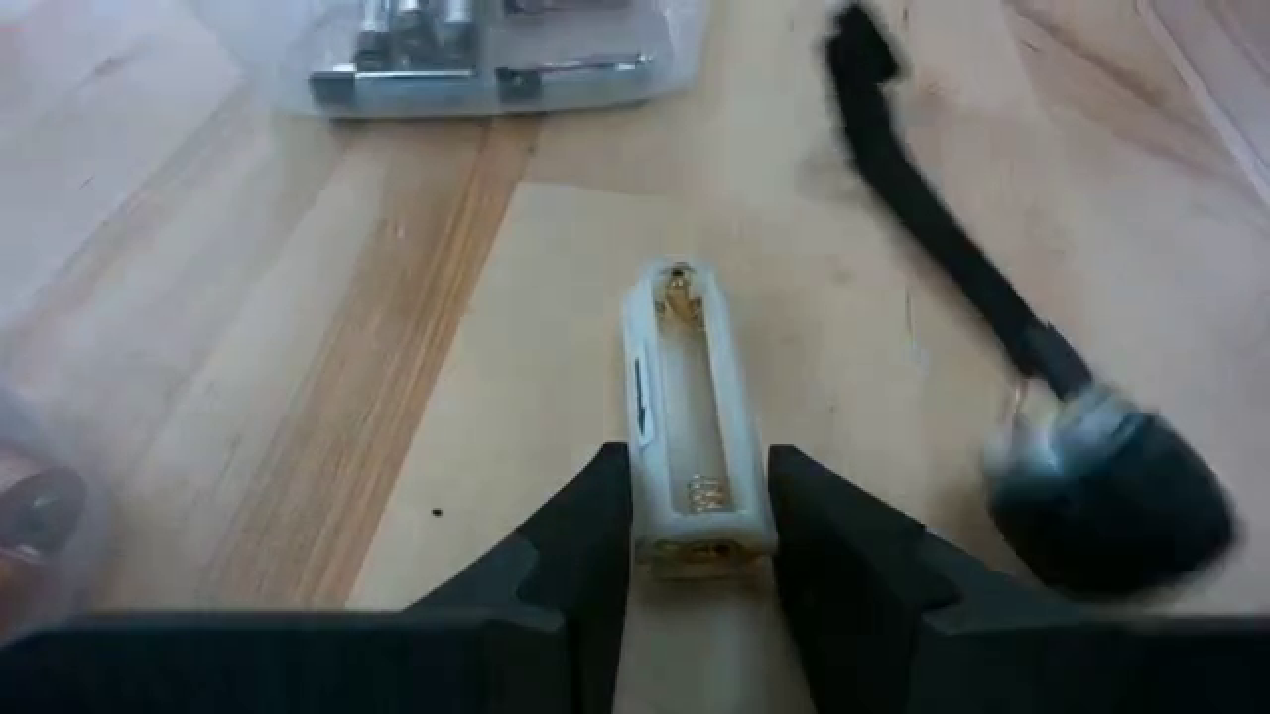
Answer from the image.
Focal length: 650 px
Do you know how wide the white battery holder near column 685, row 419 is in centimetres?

2.0 cm

